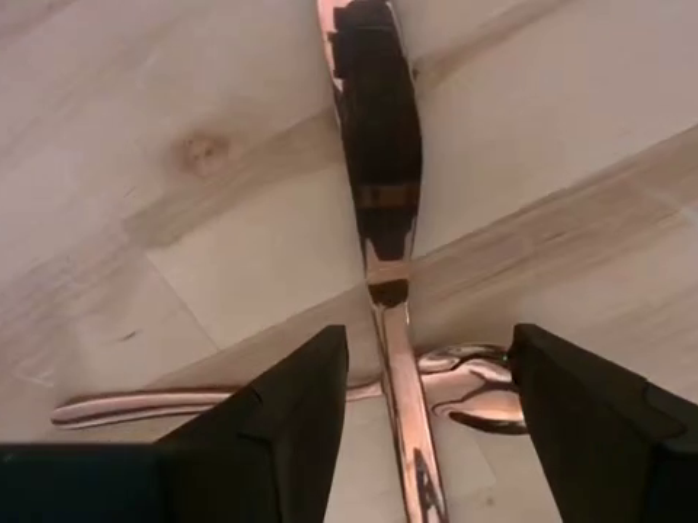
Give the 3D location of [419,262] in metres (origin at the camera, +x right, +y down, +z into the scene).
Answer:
(0.020, 0.000, 0.131)

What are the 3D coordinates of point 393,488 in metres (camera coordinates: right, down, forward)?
(0.016, 0.080, 0.164)

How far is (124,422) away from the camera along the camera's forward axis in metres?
0.154

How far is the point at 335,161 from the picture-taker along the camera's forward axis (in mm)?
122

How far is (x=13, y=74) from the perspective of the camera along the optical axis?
116mm

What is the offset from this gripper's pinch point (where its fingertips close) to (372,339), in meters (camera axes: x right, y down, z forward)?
(-0.011, 0.003, 0.032)

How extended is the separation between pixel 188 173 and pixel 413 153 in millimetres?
58

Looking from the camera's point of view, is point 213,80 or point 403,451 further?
point 403,451

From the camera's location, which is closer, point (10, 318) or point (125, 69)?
point (125, 69)

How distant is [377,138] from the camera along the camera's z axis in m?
0.110

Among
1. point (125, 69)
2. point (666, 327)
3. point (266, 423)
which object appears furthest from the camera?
point (666, 327)

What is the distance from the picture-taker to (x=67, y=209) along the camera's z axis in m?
0.129

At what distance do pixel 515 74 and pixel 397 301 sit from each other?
6.5 cm

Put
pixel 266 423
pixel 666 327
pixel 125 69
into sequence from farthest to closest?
pixel 666 327, pixel 125 69, pixel 266 423

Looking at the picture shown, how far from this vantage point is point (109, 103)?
0.388ft

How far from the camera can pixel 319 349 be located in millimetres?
89

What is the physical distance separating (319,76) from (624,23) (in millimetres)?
74

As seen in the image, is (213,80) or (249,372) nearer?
(213,80)

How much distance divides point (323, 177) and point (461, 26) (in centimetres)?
4.9

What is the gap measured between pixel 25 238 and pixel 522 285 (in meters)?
0.138

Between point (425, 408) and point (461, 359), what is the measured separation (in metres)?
0.019

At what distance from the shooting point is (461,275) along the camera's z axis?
133 mm

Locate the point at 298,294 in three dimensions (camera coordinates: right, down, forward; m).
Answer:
(-0.014, 0.009, 0.136)

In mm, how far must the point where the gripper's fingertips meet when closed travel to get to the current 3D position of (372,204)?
37

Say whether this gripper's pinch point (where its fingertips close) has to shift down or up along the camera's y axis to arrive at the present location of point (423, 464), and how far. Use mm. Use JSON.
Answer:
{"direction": "down", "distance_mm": 44}

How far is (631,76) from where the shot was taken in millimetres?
111

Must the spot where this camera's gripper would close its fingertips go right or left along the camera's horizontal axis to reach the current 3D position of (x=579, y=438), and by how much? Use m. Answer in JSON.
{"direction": "right", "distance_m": 0.020}
